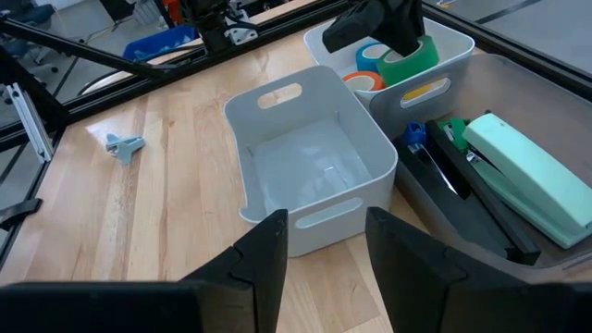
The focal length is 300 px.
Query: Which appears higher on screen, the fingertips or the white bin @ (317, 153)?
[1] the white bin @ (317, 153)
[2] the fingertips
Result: 1
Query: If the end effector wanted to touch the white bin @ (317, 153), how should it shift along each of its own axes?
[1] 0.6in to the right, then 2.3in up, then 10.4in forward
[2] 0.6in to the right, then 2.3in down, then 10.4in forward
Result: 2
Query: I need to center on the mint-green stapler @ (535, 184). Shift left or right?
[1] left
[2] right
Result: 2
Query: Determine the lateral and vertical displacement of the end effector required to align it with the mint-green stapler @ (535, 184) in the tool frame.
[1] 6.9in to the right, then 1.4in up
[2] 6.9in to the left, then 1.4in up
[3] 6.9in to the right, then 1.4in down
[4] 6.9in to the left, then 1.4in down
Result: 3
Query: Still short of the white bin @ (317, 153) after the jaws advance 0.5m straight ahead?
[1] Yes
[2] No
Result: 2
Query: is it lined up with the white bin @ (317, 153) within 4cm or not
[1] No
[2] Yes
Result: 1
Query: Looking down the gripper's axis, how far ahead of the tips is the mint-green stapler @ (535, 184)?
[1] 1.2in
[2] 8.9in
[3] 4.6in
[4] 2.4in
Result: 3
